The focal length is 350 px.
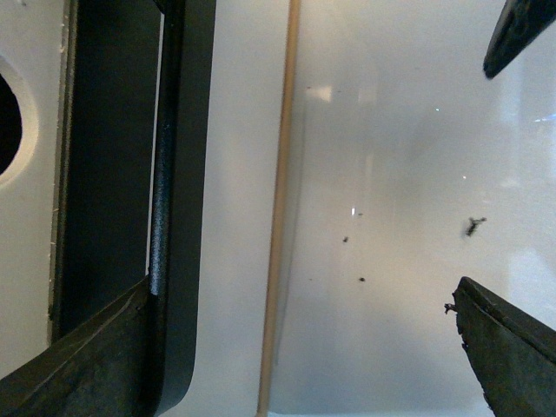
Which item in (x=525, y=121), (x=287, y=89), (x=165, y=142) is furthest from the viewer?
(x=287, y=89)

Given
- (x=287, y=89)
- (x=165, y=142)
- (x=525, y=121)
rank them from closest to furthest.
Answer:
(x=165, y=142), (x=525, y=121), (x=287, y=89)

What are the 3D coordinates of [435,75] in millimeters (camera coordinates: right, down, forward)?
(99, -87, 216)

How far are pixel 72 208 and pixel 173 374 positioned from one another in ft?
0.173

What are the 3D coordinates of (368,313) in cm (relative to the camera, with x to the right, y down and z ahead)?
(6.1, 6.7, 23.1)

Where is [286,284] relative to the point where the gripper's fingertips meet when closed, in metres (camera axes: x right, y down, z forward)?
(-0.002, 0.032, 0.159)

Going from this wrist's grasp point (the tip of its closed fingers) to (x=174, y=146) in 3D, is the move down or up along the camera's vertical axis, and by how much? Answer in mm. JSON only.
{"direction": "up", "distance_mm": 37}

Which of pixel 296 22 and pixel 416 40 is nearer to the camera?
pixel 416 40

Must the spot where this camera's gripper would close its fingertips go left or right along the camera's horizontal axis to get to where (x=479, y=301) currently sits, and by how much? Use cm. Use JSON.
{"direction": "right", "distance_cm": 4.3}

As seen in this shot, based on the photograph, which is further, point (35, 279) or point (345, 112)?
point (345, 112)

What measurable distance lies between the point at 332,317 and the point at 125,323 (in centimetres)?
18.8

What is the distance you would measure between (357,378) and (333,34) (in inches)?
9.54

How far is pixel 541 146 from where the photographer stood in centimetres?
19.0

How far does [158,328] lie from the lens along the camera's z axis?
0.275 ft

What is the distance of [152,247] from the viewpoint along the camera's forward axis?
3.25 inches

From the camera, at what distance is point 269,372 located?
26.2cm

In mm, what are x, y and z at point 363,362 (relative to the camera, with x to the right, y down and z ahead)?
(58, 100, 232)

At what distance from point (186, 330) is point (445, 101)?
203mm

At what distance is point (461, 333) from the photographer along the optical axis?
9.6cm

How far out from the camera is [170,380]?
0.284ft

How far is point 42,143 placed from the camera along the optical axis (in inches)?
3.67

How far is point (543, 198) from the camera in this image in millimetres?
188

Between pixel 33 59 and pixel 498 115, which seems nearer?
pixel 33 59

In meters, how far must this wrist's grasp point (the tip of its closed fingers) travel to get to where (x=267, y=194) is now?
0.143

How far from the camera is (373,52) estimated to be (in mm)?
236

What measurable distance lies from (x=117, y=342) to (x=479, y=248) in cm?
19.9

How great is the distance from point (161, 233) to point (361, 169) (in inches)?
7.07
